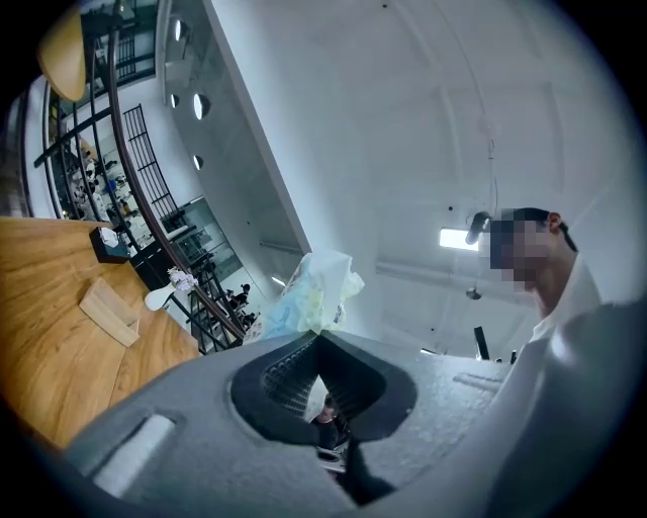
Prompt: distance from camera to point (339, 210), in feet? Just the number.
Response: 7.0

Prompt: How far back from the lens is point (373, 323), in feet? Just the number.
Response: 11.7

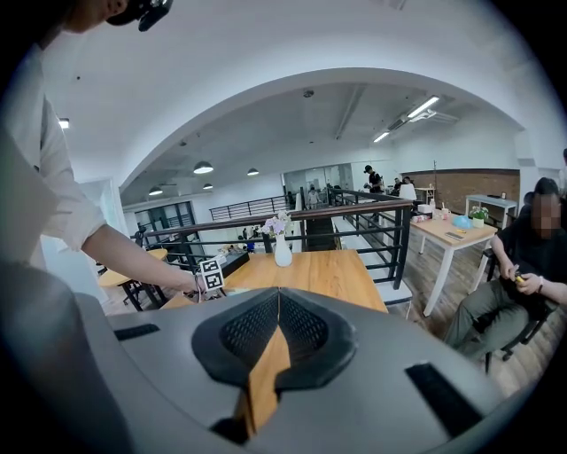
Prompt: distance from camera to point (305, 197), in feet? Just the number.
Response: 22.4

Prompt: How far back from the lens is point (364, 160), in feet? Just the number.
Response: 17.2

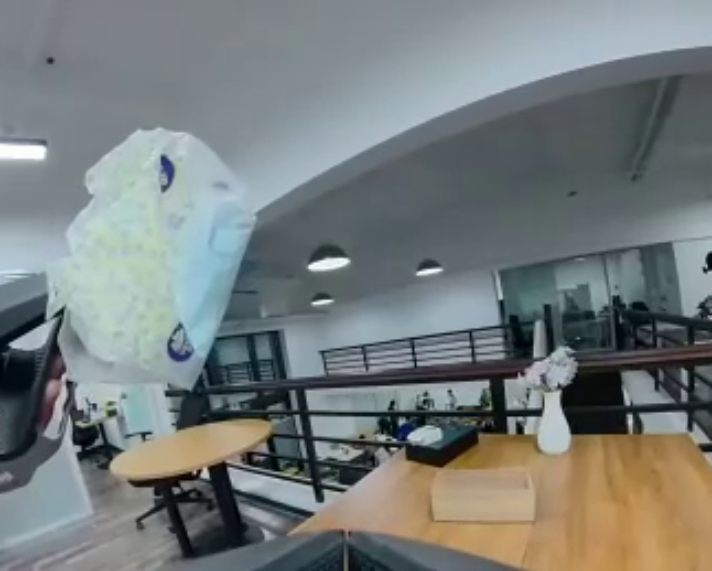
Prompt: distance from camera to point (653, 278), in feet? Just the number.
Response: 17.2

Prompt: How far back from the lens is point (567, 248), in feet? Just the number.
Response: 19.0

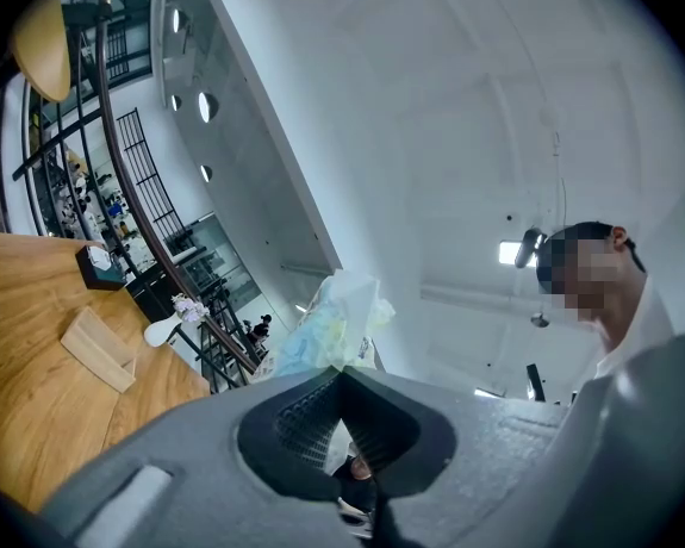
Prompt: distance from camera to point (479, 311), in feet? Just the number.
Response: 8.0

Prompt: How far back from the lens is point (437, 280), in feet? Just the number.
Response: 9.2

